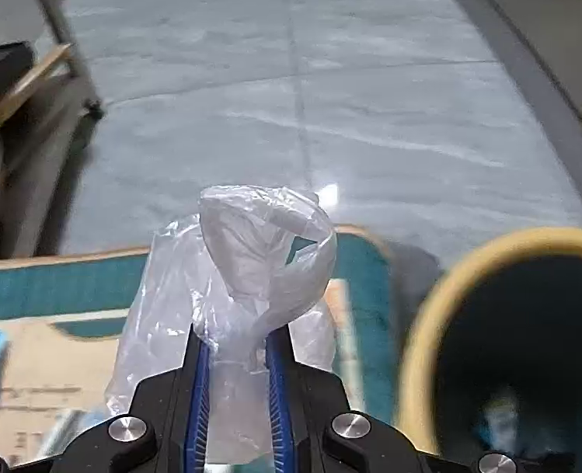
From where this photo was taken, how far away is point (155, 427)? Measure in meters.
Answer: 0.08 m
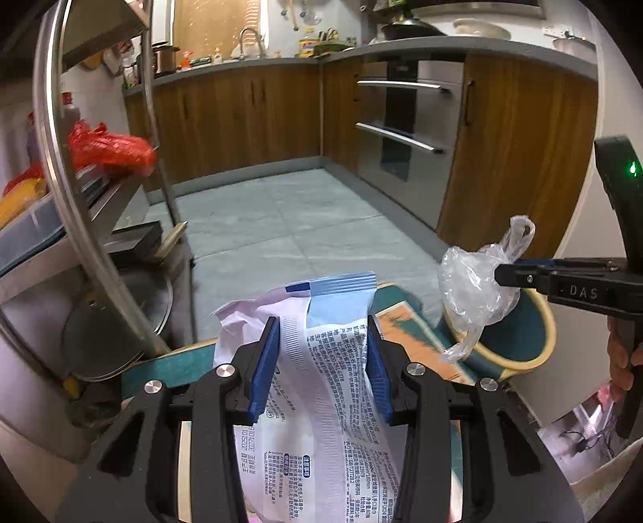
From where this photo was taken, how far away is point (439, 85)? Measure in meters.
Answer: 0.56 m
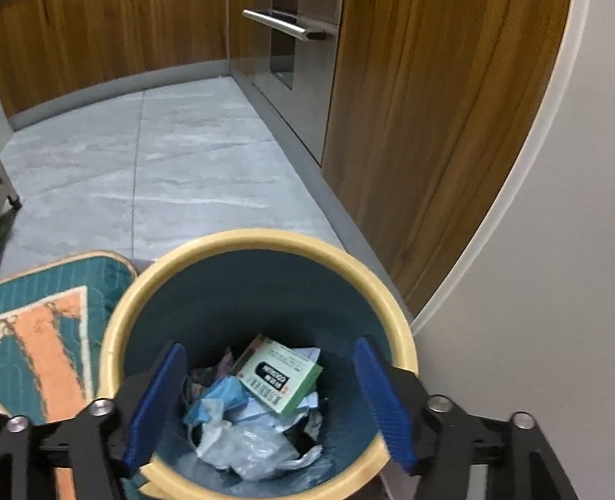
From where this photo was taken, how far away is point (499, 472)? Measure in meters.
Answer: 0.05 m
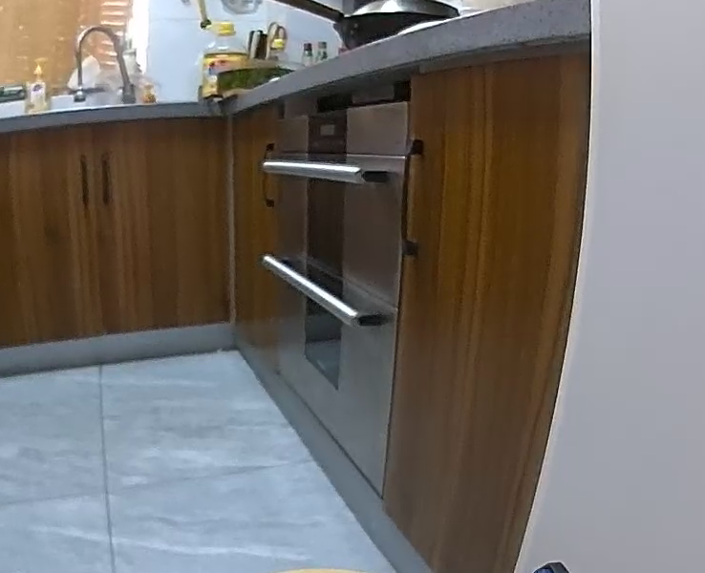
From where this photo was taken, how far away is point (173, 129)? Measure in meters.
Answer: 1.65 m
